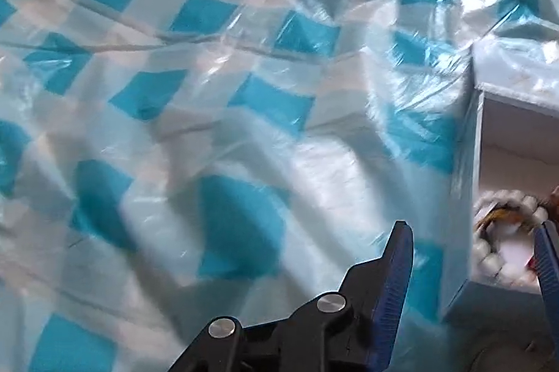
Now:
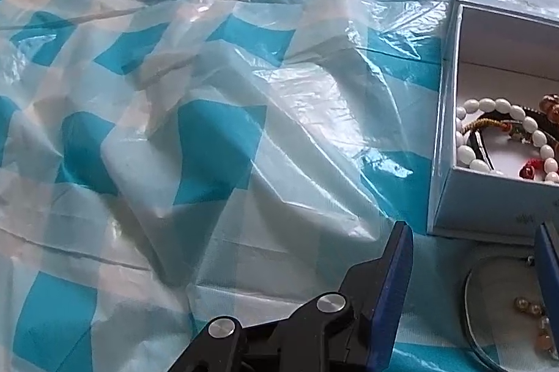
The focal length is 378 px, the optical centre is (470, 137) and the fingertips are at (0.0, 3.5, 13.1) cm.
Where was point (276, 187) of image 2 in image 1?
[304, 278]
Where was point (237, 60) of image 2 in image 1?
[260, 133]
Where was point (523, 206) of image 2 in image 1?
[531, 307]
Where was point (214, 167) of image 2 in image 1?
[240, 245]
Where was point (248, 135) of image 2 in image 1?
[274, 223]
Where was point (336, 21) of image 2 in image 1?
[356, 93]
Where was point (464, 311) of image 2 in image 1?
out of view
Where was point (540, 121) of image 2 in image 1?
[548, 213]
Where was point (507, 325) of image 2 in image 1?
out of view
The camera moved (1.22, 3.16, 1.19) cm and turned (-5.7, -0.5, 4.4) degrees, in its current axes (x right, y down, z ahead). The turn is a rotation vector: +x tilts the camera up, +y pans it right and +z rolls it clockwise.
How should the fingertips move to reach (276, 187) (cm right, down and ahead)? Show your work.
In image 1: (304, 278)
Lens distortion: too large to triangulate
Estimated depth ~ 14.0 cm
Right of the camera ~ -8.0 cm
Down from the camera ~ 2.1 cm
From the fingertips = (right, down, depth) - fingertips = (-8.0, 2.1, 14.0) - (0.0, 3.5, 13.1) = (-8.0, -1.4, 0.9) cm
Between the fingers? no
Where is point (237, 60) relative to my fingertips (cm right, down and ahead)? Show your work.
In image 1: (260, 133)
Lens distortion: too large to triangulate
Estimated depth ~ 17.9 cm
Right of the camera ~ -13.0 cm
Down from the camera ~ -4.3 cm
From the fingertips = (right, down, depth) - fingertips = (-13.0, -4.3, 17.9) - (0.0, 3.5, 13.1) = (-13.0, -7.8, 4.8) cm
Between the fingers? no
